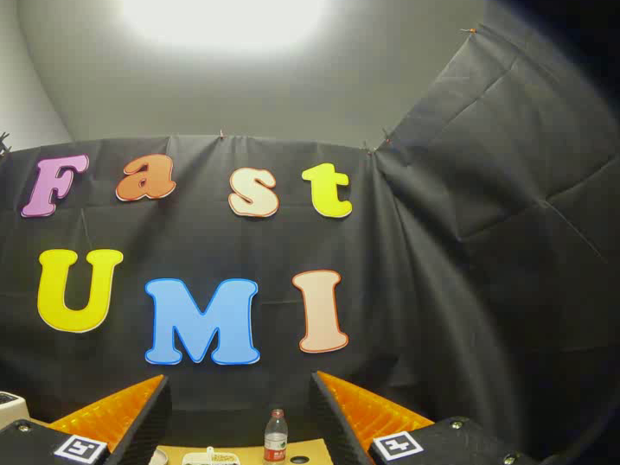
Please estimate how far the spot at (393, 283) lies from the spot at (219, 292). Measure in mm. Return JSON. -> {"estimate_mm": 583}
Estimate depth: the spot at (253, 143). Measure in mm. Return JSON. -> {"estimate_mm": 1145}
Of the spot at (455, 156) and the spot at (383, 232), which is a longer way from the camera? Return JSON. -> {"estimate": "spot at (383, 232)"}
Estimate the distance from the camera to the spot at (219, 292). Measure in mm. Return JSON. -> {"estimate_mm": 800}
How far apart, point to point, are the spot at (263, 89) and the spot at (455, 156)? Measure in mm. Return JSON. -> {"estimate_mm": 1932}
